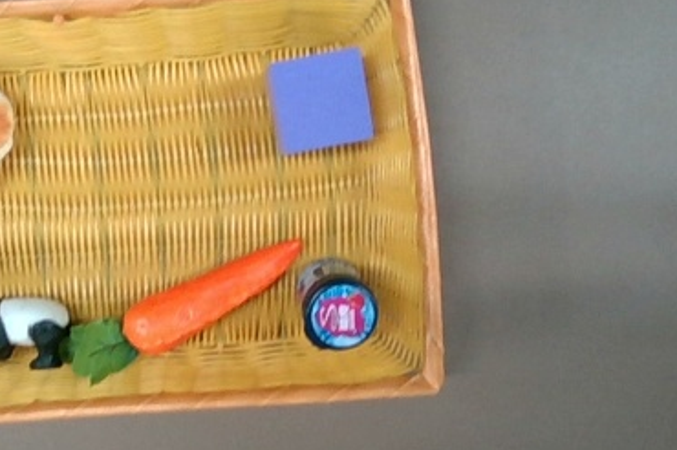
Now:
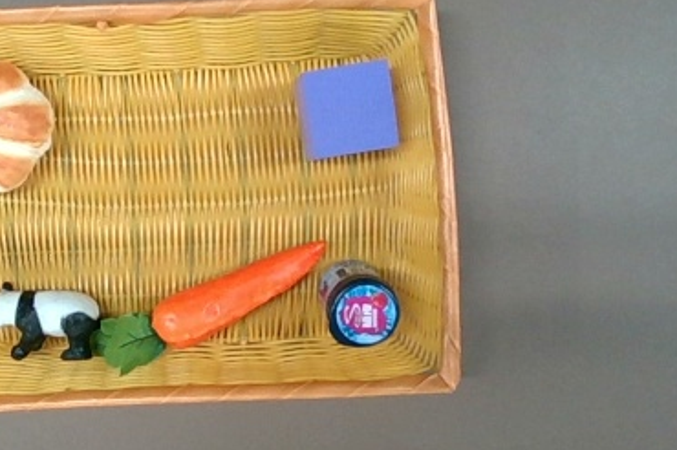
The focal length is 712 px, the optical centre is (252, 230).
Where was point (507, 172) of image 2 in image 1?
[490, 162]
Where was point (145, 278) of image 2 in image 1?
[116, 282]
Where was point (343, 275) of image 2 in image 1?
[319, 274]
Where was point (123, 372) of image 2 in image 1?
[94, 381]
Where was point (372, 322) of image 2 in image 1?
[349, 324]
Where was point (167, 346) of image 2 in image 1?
[139, 353]
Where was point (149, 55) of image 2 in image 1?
[111, 49]
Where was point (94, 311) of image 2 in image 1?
[63, 318]
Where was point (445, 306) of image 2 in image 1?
[426, 304]
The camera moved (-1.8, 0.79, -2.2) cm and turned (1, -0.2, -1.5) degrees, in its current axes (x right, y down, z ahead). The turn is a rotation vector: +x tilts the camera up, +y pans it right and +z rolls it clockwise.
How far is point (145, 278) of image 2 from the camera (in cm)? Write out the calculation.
In image 1: (116, 282)
Lens distortion: small
Without the rotation = (116, 282) rotated by (-1, 0.2, 1.5) degrees = (117, 291)
Shift in x = 117 - 145 = -28 px
Pixels from centre = 117 - 252 = -135 px
Depth = (focal length * move right - pixels from centre * move ahead) / shift = (712 * (-1.8) - (-135) * (-2.2)) / (-28) = (-1281.6 - 297) / (-28) = -1578.6 / (-28) = 56.4 cm
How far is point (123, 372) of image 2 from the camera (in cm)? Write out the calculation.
In image 1: (94, 381)
Lens distortion: small
Without the rotation = (94, 381) rotated by (-1, 0.2, 1.5) degrees = (92, 390)
Shift in x = 92 - 123 = -31 px
Pixels from centre = 92 - 252 = -160 px
Depth = (focal length * move right - pixels from centre * move ahead) / shift = (712 * (-1.8) - (-160) * (-2.2)) / (-31) = (-1281.6 - 352) / (-31) = -1633.6 / (-31) = 52.7 cm
